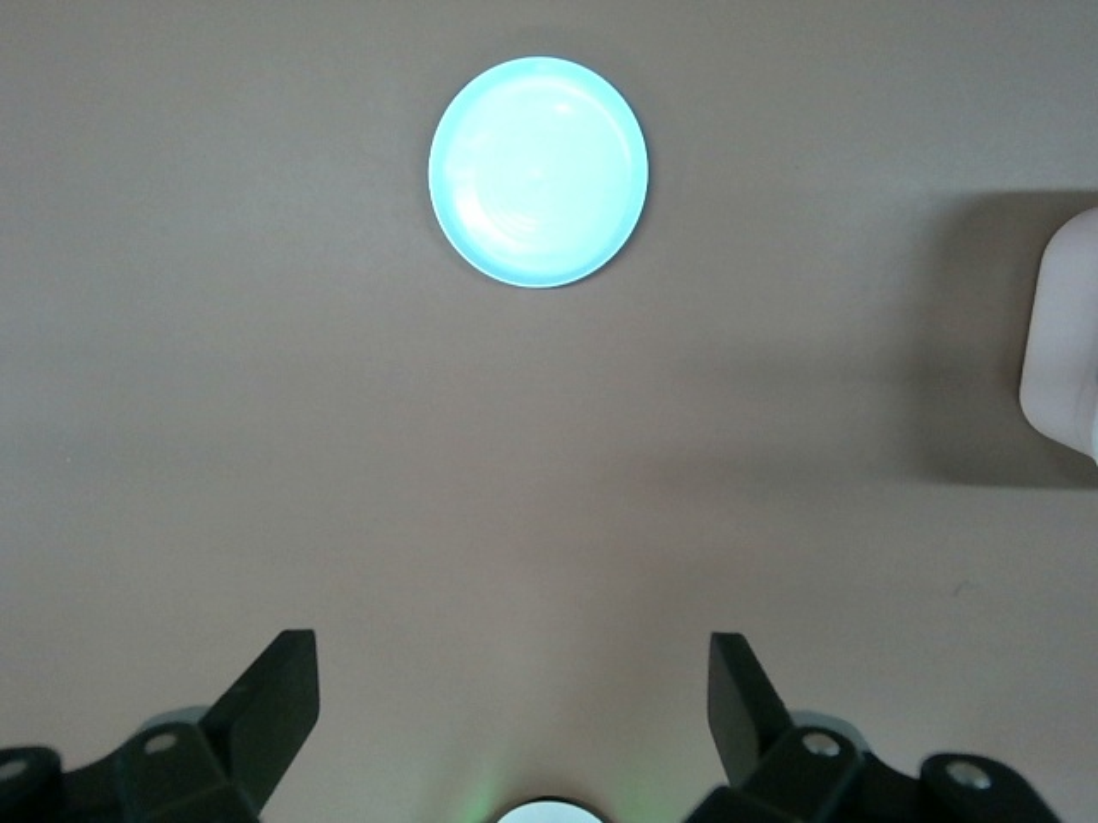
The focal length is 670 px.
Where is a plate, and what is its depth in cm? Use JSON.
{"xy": [539, 155], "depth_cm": 56.6}
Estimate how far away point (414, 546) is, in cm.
65.5
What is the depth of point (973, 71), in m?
0.54
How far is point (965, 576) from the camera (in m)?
0.63
